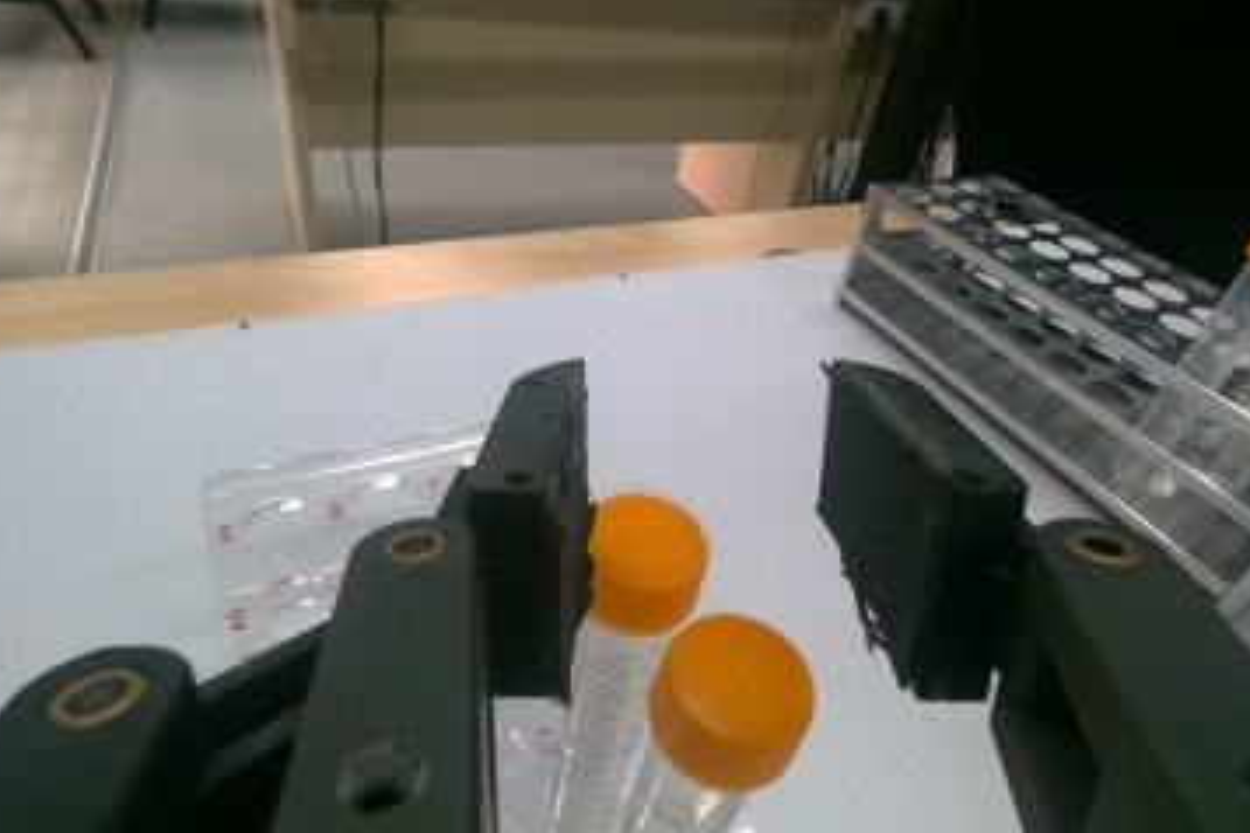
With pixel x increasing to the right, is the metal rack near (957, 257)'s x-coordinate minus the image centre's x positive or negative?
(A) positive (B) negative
A

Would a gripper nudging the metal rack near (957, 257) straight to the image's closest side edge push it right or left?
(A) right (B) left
A

